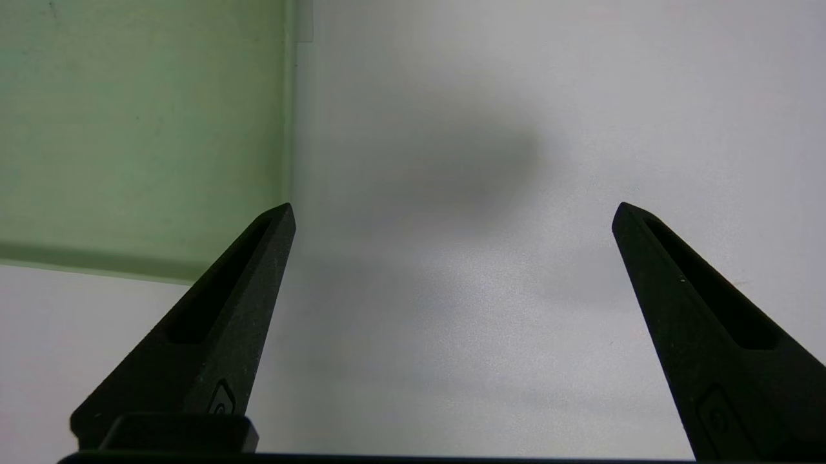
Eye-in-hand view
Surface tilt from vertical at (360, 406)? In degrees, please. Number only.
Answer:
90
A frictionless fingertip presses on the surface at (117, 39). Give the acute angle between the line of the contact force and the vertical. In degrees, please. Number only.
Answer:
0
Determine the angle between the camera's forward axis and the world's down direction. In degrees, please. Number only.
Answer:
13
